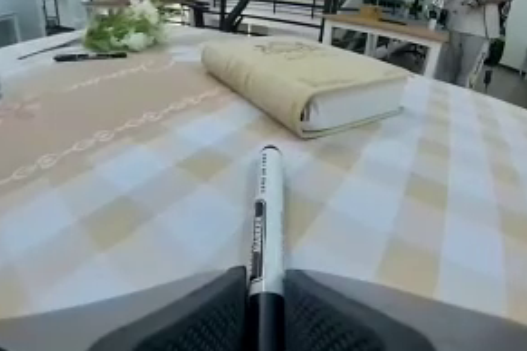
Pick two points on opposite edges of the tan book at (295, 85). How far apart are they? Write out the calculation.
Real size ≈ 26.5 cm
Edges: (203, 61), (396, 113)
Size in the image = √((396 - 203)² + (113 - 61)²) = 200 px
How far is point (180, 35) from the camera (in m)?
0.67
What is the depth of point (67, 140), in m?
0.22
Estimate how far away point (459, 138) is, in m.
0.28
